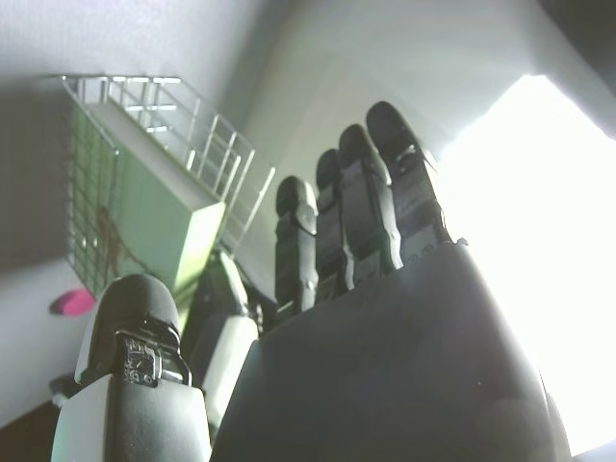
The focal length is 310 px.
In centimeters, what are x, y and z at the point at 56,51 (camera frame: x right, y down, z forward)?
(-21.2, -14.8, 23.8)

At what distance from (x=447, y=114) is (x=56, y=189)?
17.63 inches

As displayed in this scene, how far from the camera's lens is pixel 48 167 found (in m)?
0.30

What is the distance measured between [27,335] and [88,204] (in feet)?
0.96

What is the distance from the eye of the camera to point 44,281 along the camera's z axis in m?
0.39

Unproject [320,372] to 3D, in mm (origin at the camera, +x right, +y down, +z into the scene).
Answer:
(-1, 32, 76)

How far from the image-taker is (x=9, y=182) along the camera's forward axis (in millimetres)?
278

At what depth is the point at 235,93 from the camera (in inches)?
16.46

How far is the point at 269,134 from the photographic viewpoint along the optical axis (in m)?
0.49

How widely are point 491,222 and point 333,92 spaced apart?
276mm

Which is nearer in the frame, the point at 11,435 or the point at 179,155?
the point at 179,155

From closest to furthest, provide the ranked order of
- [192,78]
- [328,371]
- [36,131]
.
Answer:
[328,371] < [36,131] < [192,78]

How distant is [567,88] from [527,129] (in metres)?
0.05

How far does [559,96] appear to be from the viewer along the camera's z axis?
339mm

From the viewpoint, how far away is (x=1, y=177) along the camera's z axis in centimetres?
27.1

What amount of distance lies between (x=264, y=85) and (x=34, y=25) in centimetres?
26.5

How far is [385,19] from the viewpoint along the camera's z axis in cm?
37.8

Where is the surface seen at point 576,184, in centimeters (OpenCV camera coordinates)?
(29.0, -6.4, 35.8)

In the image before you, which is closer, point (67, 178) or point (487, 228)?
point (67, 178)

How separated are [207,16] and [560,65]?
0.38m

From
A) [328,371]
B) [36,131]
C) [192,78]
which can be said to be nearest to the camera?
[328,371]

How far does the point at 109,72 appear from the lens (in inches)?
11.04

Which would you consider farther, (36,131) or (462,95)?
(462,95)
